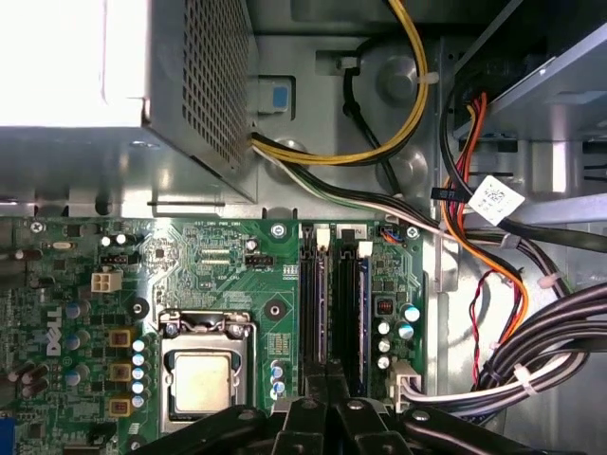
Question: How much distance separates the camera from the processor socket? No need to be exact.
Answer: 197 millimetres.

